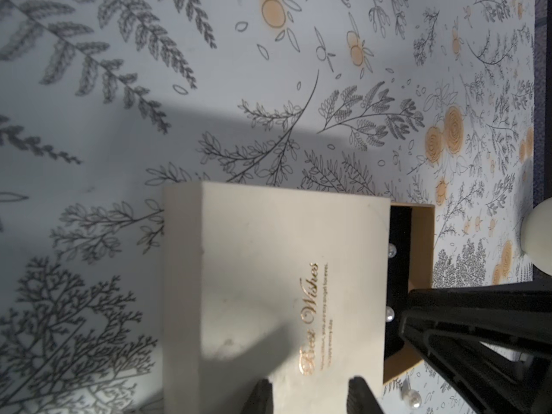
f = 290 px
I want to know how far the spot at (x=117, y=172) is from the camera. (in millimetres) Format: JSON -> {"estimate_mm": 102}
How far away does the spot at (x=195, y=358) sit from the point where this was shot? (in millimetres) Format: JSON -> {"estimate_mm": 84}
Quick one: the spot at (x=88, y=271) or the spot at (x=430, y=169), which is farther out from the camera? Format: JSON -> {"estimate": "spot at (x=430, y=169)"}
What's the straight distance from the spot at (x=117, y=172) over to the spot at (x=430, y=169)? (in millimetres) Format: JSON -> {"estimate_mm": 218}
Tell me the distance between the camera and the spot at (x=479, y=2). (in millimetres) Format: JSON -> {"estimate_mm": 273}
